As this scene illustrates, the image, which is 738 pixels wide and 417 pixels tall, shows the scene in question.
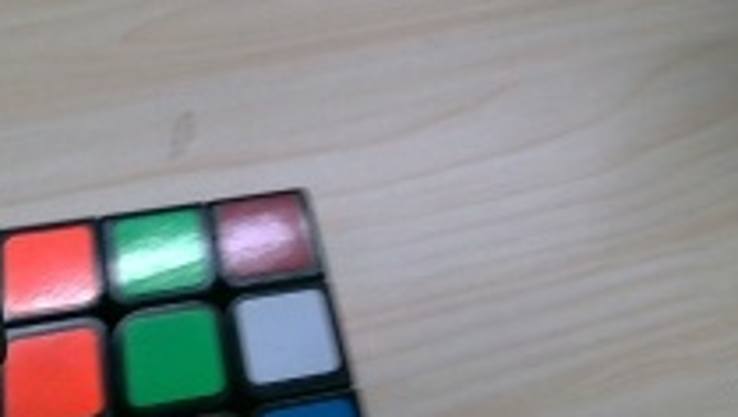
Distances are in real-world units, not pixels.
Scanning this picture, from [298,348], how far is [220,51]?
0.422 ft

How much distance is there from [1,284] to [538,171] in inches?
5.92

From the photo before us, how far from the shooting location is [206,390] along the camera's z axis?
0.119 m

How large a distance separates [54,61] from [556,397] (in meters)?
0.165

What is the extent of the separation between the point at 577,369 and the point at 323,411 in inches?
3.69

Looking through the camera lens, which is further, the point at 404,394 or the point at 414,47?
the point at 414,47

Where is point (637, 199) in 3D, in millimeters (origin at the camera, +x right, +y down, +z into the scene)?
(75, -3, 224)

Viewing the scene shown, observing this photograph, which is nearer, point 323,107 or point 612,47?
point 323,107

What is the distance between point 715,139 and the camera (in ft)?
0.788

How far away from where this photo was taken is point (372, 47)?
0.782ft

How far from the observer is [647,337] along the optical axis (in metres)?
0.202

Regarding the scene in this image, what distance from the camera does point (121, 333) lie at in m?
0.121

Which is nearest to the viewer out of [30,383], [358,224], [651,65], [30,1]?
[30,383]

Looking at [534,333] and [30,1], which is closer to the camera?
[534,333]

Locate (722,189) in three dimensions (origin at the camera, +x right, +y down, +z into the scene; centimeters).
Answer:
(10.2, -0.6, 23.0)

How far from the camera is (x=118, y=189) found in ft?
0.653

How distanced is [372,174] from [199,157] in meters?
0.048

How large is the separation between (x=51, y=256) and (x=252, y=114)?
0.330 ft

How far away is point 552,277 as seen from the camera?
20.6cm

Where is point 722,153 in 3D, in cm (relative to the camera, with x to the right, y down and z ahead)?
(10.5, -1.7, 23.7)

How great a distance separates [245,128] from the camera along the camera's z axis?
8.45 inches

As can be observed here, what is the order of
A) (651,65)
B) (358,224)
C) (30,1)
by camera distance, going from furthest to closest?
(651,65) → (30,1) → (358,224)

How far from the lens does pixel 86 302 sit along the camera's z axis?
0.123m
